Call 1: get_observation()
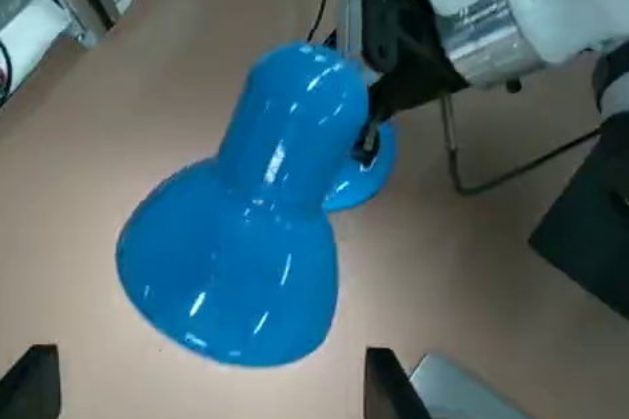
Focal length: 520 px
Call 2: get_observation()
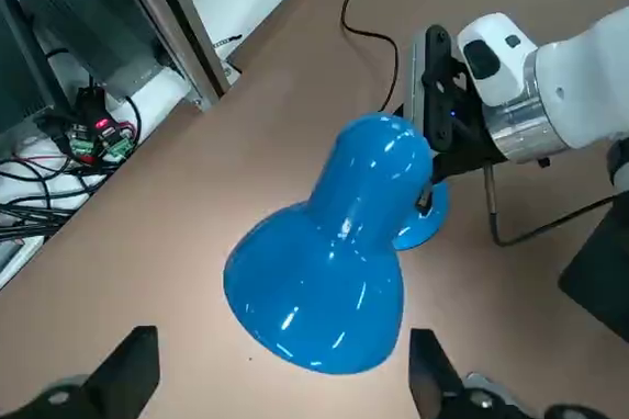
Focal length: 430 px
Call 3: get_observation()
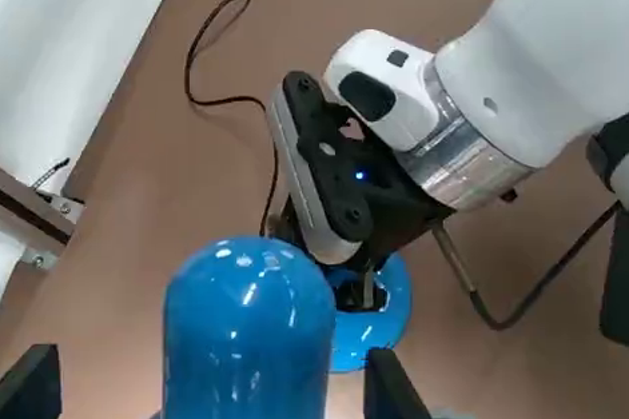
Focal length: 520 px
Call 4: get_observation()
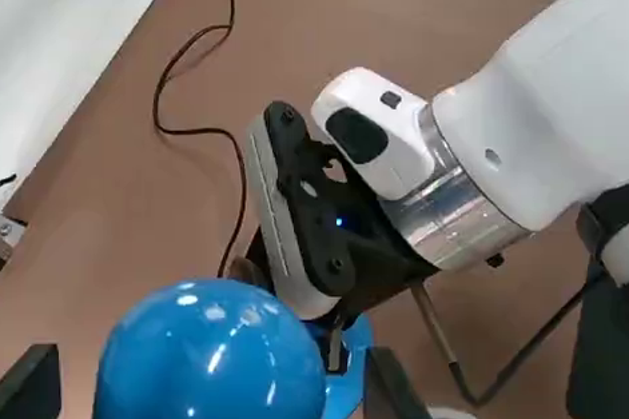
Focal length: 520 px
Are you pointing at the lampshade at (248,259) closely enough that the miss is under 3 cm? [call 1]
Yes.
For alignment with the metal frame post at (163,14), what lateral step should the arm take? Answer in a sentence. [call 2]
It comes to 13.1 cm to the left.
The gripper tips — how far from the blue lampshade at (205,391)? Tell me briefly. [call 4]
Something like 3.7 cm.
